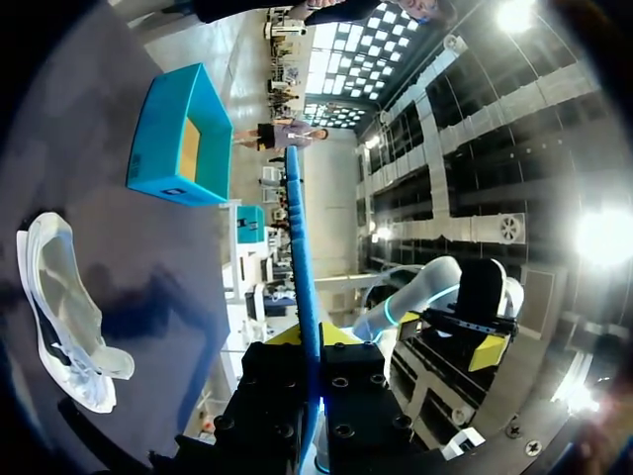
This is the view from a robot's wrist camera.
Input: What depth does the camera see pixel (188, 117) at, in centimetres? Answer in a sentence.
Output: Pixel (188, 117) appears at a camera distance of 50.8 cm.
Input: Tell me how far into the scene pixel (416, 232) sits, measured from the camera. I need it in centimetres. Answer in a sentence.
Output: Pixel (416, 232) has a depth from the camera of 613.5 cm.
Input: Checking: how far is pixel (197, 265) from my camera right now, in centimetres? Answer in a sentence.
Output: Pixel (197, 265) is at a depth of 67.6 cm.
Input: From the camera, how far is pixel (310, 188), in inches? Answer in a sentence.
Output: In camera coordinates, pixel (310, 188) has a depth of 315.5 in.
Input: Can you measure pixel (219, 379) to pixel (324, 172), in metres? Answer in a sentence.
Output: Measured in 3D, the distance from pixel (219, 379) to pixel (324, 172) is 7.715 m.
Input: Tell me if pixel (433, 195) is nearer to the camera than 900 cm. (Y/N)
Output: Y.
